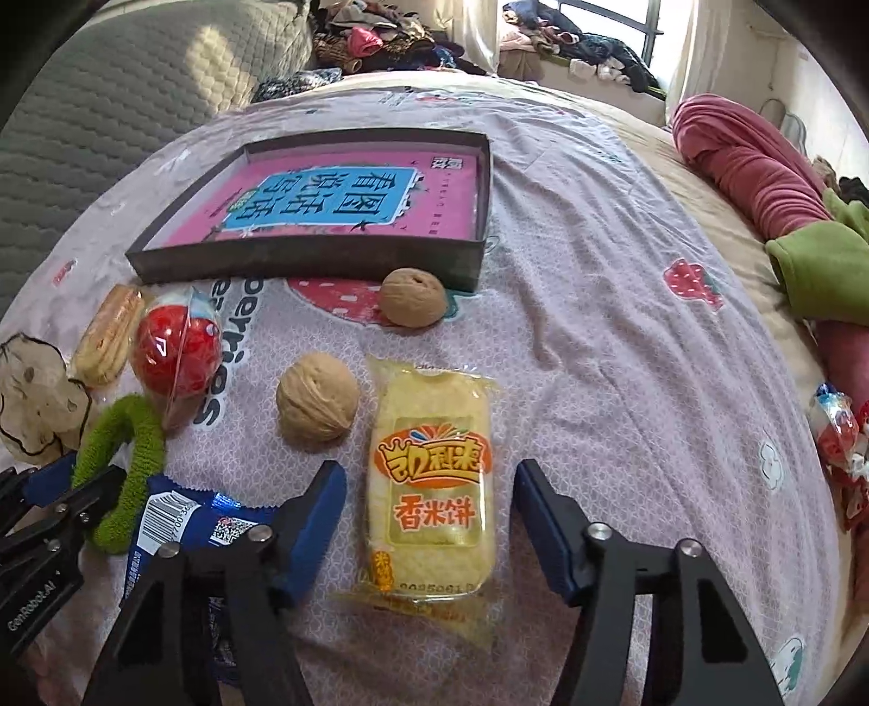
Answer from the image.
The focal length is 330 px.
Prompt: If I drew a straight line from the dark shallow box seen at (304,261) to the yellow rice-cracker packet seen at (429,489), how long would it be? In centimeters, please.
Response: My estimate is 15.9 cm.

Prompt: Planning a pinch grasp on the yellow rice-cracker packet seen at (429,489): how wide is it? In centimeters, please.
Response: The yellow rice-cracker packet seen at (429,489): about 3.9 cm.

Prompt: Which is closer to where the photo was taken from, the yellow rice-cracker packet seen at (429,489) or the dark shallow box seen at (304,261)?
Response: Going with the yellow rice-cracker packet.

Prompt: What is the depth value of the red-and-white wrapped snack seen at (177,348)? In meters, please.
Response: Roughly 0.111 m from the viewpoint.

